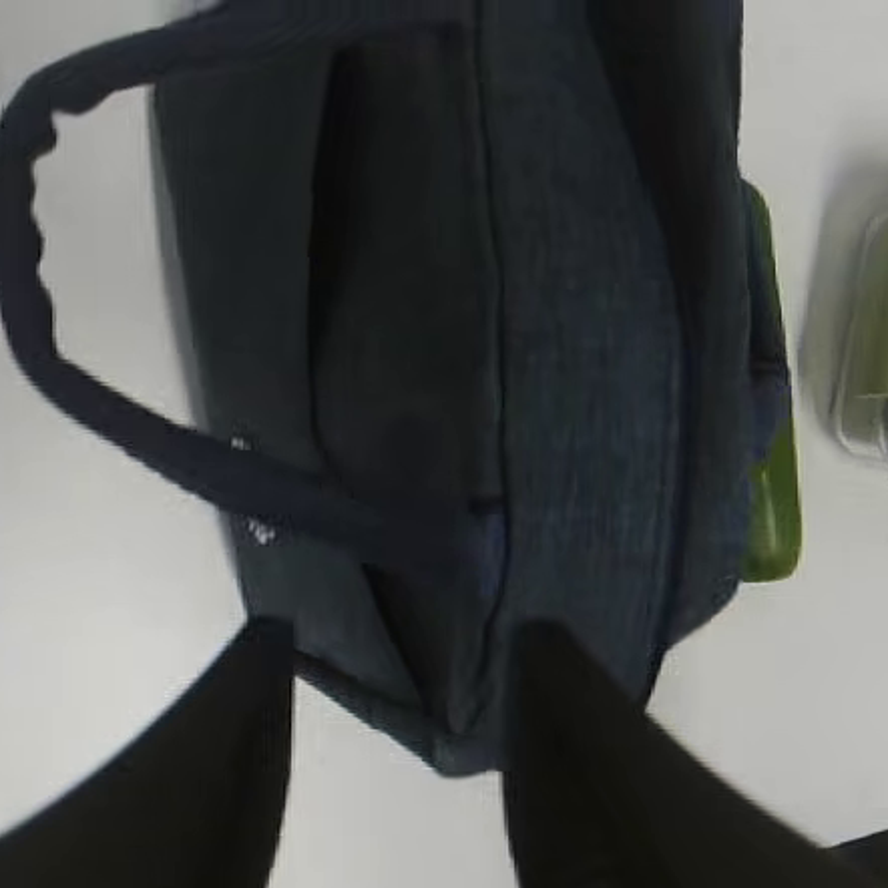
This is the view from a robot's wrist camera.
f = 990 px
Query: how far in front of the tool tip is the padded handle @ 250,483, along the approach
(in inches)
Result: 4.4 inches
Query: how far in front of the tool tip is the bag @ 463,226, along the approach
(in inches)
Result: 4.5 inches
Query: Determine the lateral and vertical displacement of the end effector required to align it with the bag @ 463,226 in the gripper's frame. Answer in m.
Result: right 0.013 meters, up 0.042 meters
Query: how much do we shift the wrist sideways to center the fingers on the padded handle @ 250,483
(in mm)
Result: left 36 millimeters
